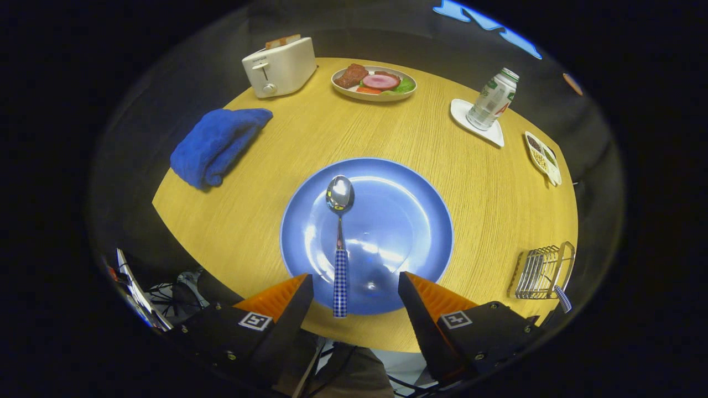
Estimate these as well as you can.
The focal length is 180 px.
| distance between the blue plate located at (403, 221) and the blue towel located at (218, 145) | 30.6 centimeters |
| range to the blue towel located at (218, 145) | 20.5 centimeters |
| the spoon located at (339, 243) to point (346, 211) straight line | 4.5 centimeters |
